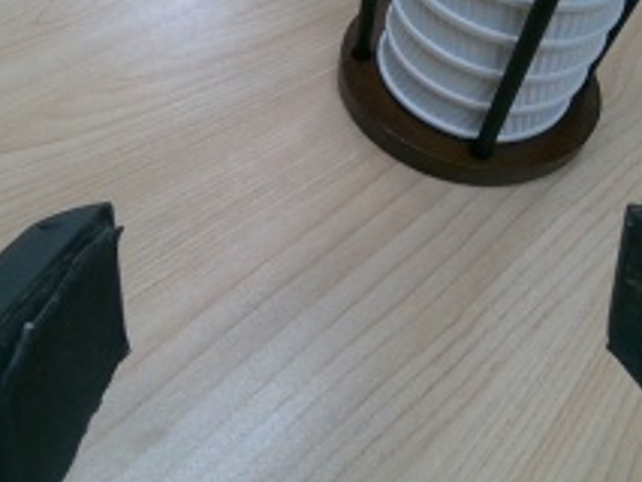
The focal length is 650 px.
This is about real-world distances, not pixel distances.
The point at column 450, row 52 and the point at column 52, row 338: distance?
About 17.6 centimeters.
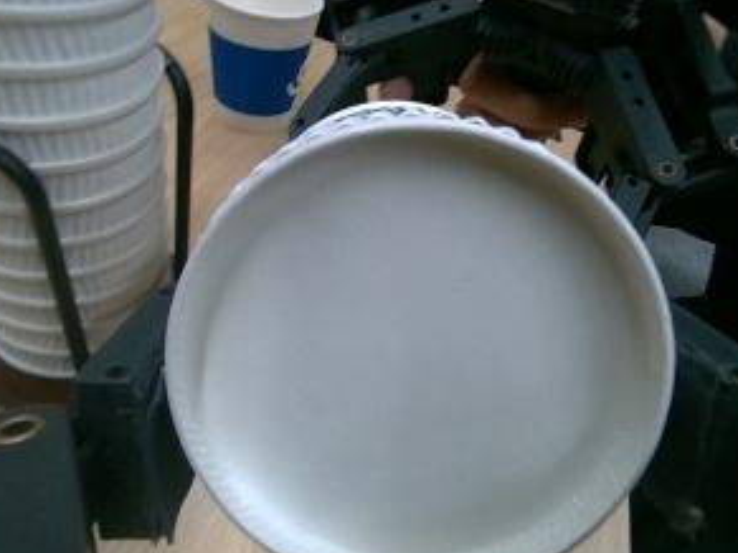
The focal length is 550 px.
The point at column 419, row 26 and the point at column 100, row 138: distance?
About 10.6 centimeters.
